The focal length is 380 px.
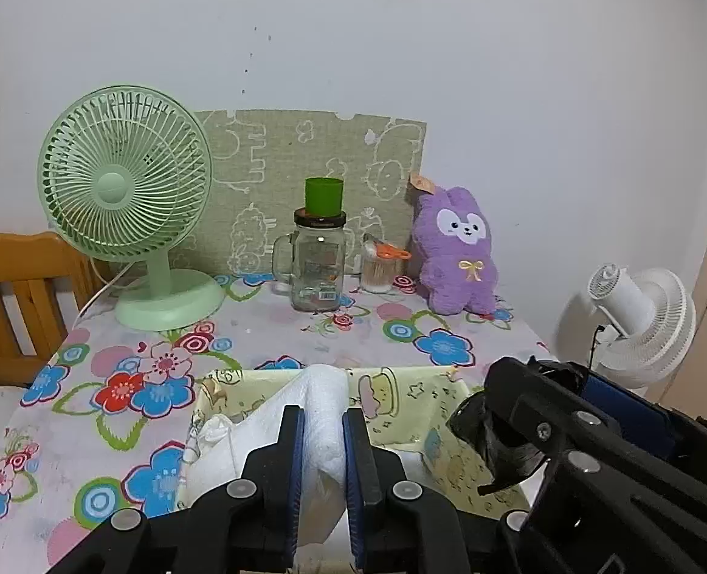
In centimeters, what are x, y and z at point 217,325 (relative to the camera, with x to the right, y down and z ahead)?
(-18.4, 5.0, 48.1)

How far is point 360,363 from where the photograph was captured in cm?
43.8

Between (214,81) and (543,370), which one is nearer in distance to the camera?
(543,370)

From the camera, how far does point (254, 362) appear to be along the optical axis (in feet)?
1.376

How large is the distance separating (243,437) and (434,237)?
0.498m

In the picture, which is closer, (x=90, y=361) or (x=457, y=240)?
(x=90, y=361)

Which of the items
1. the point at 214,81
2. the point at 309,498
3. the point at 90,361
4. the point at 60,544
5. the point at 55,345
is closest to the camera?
the point at 309,498

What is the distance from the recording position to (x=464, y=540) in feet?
0.202

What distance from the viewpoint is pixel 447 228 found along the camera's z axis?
1.882 ft

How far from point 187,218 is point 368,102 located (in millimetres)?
346

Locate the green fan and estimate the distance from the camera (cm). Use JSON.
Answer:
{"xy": [127, 188], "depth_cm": 33.1}

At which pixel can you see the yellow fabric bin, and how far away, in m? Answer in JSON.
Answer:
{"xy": [406, 419], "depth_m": 0.290}

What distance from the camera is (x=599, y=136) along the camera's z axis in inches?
25.38

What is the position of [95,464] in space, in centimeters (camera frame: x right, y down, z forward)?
(-23.0, 15.7, 25.0)

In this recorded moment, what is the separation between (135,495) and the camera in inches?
9.22

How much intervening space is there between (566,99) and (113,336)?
0.897m

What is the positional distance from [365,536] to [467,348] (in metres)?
0.450

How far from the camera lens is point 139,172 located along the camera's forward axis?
0.332 meters

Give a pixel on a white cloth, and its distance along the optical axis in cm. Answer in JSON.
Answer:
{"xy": [324, 413], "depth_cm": 11.6}

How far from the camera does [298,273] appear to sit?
0.512 metres
